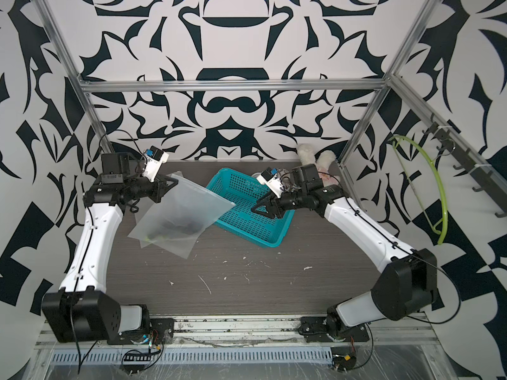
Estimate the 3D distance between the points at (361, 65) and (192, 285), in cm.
102.0
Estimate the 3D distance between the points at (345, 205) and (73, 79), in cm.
101.1
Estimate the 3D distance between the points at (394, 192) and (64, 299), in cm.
107.3
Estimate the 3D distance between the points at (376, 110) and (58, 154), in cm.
125.5
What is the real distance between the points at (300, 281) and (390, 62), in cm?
87.6
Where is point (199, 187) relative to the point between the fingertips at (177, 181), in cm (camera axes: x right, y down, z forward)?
6.5, 1.8, 3.3
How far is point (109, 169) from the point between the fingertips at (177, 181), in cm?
21.8
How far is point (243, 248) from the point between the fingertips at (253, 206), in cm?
22.6
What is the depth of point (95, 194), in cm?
52.3
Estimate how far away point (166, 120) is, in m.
1.075
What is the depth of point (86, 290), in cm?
40.0
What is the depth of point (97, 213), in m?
0.492
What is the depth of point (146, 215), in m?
0.820
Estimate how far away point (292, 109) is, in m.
1.052
